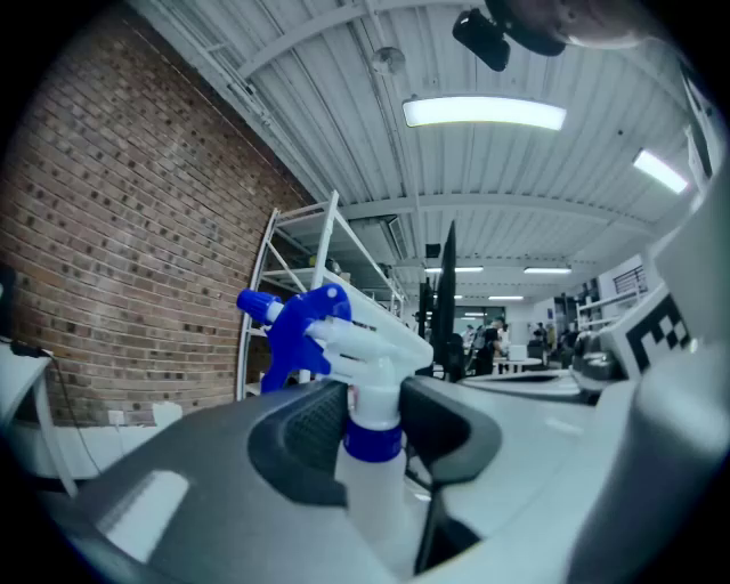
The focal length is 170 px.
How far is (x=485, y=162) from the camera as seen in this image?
134.2 centimetres

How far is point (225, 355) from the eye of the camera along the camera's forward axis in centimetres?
90.9

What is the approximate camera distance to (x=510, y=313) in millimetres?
3321

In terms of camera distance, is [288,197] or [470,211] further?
[470,211]

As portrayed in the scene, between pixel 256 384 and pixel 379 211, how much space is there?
2262 millimetres

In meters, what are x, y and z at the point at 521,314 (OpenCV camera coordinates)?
(3.602, 0.543, 3.221)

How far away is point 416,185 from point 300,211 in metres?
1.42

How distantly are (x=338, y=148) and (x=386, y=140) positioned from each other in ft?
1.59

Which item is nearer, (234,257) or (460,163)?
(234,257)

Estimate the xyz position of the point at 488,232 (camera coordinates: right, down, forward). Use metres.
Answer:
(1.986, -0.968, 2.408)

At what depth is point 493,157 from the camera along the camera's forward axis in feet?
4.14

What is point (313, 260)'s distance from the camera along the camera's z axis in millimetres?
958

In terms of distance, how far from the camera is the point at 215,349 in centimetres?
84.8

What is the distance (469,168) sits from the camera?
4.795 ft

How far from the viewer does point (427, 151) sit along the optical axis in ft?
4.48

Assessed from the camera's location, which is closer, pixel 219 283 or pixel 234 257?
pixel 219 283

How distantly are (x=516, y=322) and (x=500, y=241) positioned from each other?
2.05m
